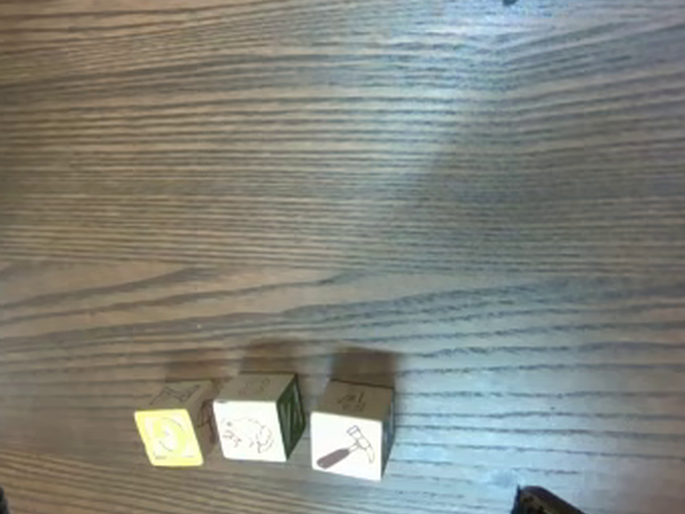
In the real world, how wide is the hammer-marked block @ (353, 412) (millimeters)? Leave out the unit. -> 33
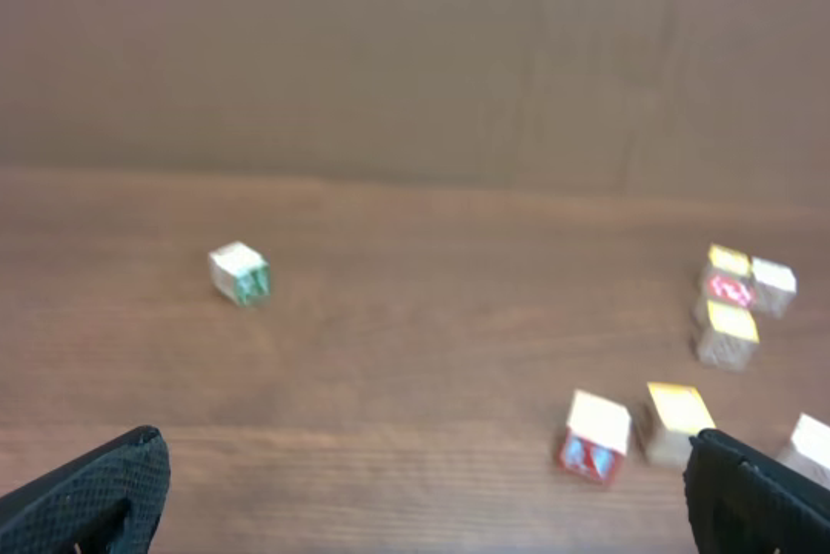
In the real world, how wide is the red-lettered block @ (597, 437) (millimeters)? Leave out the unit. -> 30
